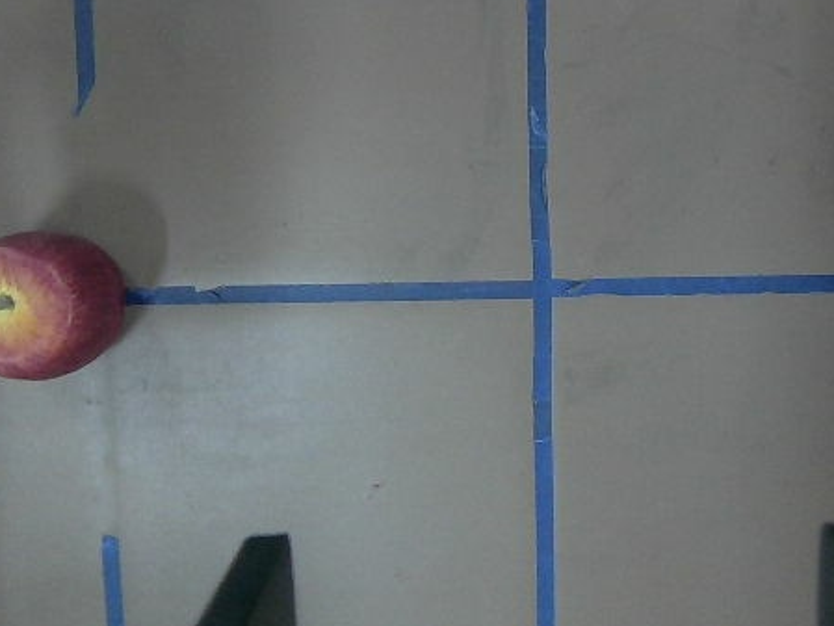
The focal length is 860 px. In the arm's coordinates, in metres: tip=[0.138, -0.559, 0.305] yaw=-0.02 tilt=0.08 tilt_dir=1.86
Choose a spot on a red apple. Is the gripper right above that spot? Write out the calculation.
Red apple: at (34, 303)
Spot straight below the gripper: (526, 326)
Offset right in the picture ≈ -0.239 m
Offset up in the picture ≈ 0.024 m
Picture right, in the arm's axes = (cos(yaw), sin(yaw)) = (cos(-0.02), sin(-0.02)) = (1.000, -0.020)
Picture up, in the arm's axes = (-sin(yaw), cos(yaw)) = (0.020, 1.000)
Move = offset right × picture right + offset up × picture up = -0.239 × (1.000, -0.020) + 0.024 × (0.020, 1.000) = (-0.239, 0.029) m
Target = tip + move = (0.138, -0.559) + (-0.239, 0.029) = (-0.101, -0.530) m
Distance to move = √((-0.239)² + 0.029²) = 0.241 m
Lined up (within 0.02 m)? 0.241 ≥ 0.02, so no
